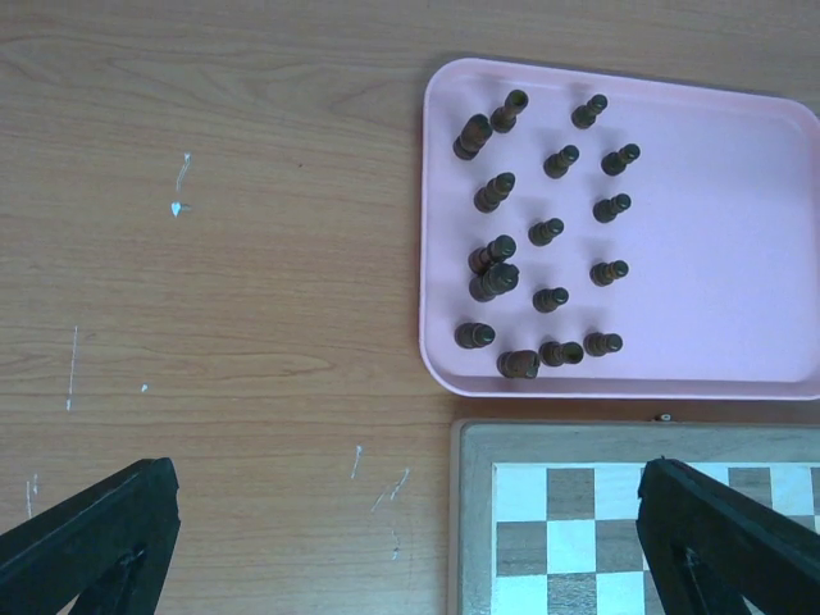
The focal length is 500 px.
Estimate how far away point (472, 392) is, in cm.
30.2
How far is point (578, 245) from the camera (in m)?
0.338
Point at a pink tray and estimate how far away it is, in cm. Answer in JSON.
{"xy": [713, 313], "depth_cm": 34.9}
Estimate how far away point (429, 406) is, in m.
0.311
